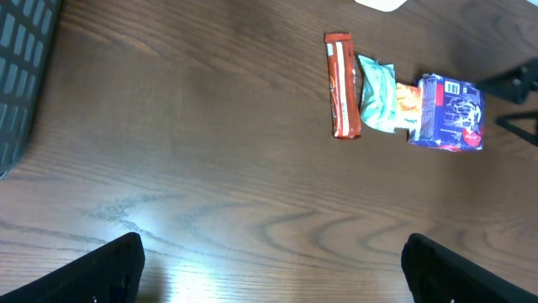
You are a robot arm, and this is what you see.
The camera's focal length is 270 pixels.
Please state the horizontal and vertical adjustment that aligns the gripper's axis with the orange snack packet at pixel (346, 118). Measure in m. right by 0.124 m, down by 0.075 m
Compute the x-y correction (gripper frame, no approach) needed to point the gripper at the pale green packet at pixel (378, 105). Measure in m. right by 0.179 m, down by 0.057 m
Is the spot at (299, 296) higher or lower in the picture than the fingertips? lower
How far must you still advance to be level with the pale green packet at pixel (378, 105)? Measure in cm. 37.0 cm
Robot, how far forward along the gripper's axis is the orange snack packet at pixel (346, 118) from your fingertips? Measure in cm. 35.6 cm
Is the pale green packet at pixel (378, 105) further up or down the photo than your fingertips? up
